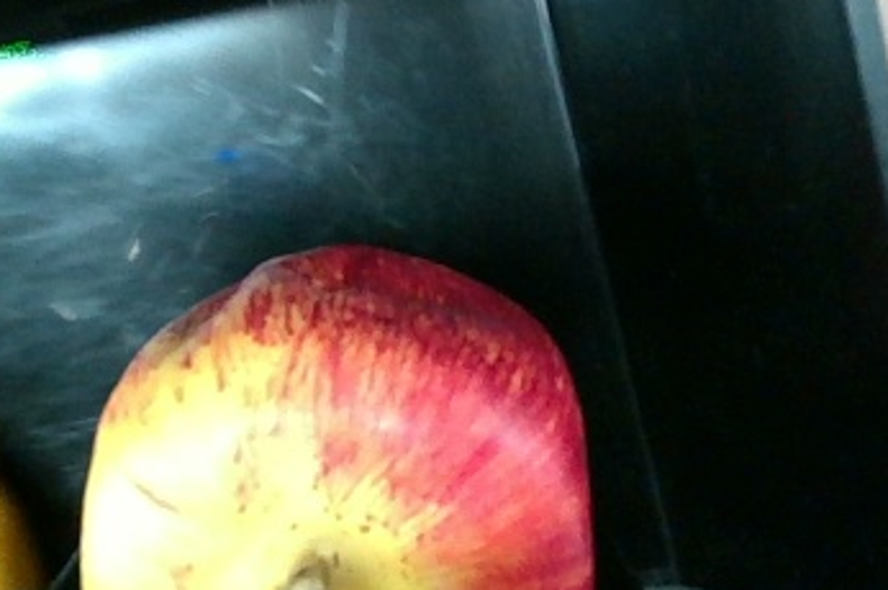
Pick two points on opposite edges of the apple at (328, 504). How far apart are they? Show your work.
Actual size ≈ 6.0 cm
Endpoints: (83, 504), (591, 504)
Size in the image = 591 - 83 = 508 px
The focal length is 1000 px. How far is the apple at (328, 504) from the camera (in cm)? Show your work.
Depth = focal length × actual size / size in the image = 1000 × 6.0 / 508 = 11.8 cm
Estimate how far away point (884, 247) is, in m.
0.13
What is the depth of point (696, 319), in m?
0.18
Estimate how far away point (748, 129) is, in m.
0.15
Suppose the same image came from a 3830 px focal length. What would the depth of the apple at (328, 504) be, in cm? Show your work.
Depth = focal length × actual size / size in the image = 3830 × 6.0 / 508 = 45.2 cm
